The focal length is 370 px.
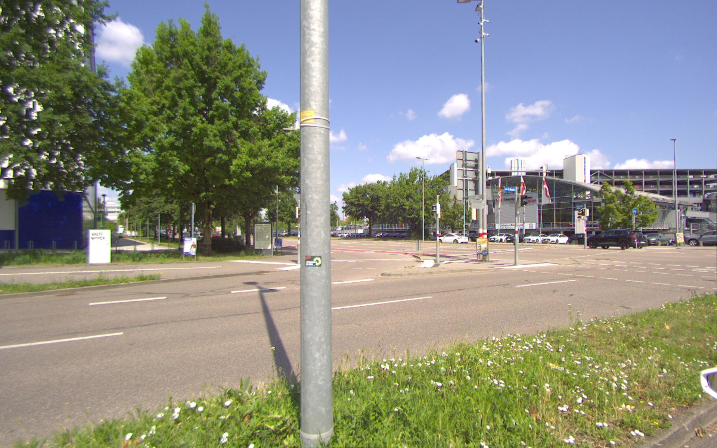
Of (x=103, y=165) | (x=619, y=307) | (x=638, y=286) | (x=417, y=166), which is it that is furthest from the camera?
(x=417, y=166)

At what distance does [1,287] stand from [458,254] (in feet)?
69.9

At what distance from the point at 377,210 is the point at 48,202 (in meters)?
47.8

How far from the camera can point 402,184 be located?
207 ft

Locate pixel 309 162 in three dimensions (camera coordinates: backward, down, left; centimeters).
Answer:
(-213, -36, 30)

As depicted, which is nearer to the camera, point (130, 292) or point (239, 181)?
point (130, 292)

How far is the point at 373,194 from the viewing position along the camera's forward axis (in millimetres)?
76046

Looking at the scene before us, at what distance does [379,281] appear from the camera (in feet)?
35.3

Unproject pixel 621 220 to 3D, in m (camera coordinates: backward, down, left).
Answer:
(-38.87, -0.63, -27.49)

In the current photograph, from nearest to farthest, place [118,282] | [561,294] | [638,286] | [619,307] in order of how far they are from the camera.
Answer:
1. [619,307]
2. [561,294]
3. [638,286]
4. [118,282]

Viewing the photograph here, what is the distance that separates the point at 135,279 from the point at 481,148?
1737 centimetres

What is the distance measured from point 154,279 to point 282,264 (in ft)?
22.7

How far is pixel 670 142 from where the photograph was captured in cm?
3617

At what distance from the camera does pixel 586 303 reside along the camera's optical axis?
7.24 m

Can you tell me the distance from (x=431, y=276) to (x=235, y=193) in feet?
57.9

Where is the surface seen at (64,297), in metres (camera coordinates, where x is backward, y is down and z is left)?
(-8.39, 1.55, 6.78)

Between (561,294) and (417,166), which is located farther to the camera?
(417,166)

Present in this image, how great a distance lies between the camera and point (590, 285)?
31.4 feet

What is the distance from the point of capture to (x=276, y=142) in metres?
25.9

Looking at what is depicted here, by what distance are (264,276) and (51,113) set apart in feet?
44.7

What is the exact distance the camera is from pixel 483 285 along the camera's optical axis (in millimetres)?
9755

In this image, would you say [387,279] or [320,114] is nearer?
[320,114]

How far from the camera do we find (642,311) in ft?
18.6
